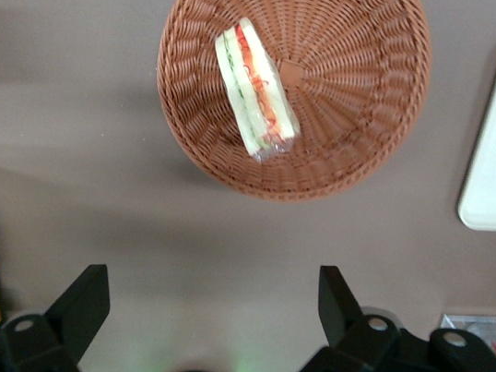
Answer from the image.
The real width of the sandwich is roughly 54 millimeters.
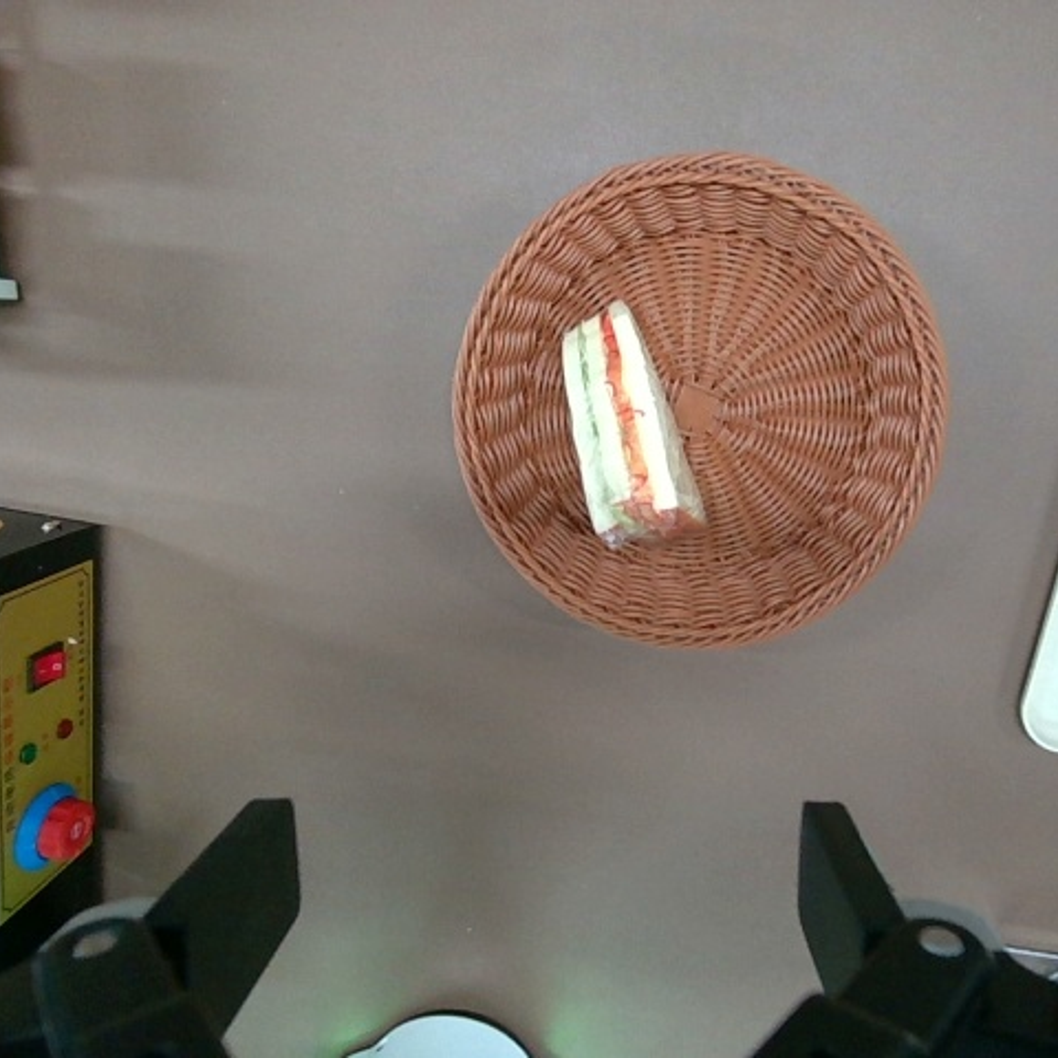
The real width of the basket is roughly 290 millimeters.
